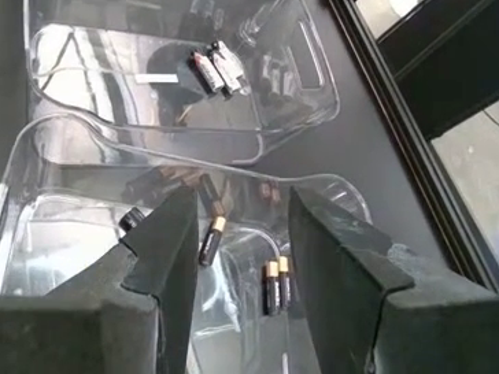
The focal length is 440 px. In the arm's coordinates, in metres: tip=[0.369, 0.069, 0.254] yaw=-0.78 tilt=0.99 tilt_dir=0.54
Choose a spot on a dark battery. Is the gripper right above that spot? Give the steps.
Dark battery: pixel (284, 302)
Going straight down, the gripper lands at: (83, 346)
Gap right in the image ~ 0.155 m
Gap up in the image ~ 0.039 m
Image right, in the arm's axes = (cos(yaw), sin(yaw)) = (cos(-0.78), sin(-0.78)) = (0.711, -0.703)
Image up, in the arm's axes = (-sin(yaw), cos(yaw)) = (0.703, 0.711)
Move = gap right * image right + gap up * image up = 0.155 * (0.711, -0.703) + 0.039 * (0.703, 0.711) = (0.138, -0.081) m
Goal = tip + move = (0.369, 0.069) + (0.138, -0.081) = (0.507, -0.012) m
Length of the move = sqrt(0.138**2 + (-0.081)**2) = 0.160 m
Lined up (within 0.02 m)? 0.160 >= 0.02, so no
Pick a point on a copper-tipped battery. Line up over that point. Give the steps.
Copper-tipped battery: pixel (217, 225)
Going straight down, the gripper lands at: (83, 346)
Gap right in the image ~ 0.093 m
Gap up in the image ~ 0.095 m
Image right, in the arm's axes = (cos(yaw), sin(yaw)) = (cos(-0.78), sin(-0.78)) = (0.711, -0.703)
Image up, in the arm's axes = (-sin(yaw), cos(yaw)) = (0.703, 0.711)
Move = gap right * image right + gap up * image up = 0.093 * (0.711, -0.703) + 0.095 * (0.703, 0.711) = (0.133, 0.002) m
Goal = tip + move = (0.369, 0.069) + (0.133, 0.002) = (0.502, 0.071) m
Length of the move = sqrt(0.133**2 + 0.002**2) = 0.133 m
Lined up to begin with (within 0.02 m)? 0.133 >= 0.02, so no
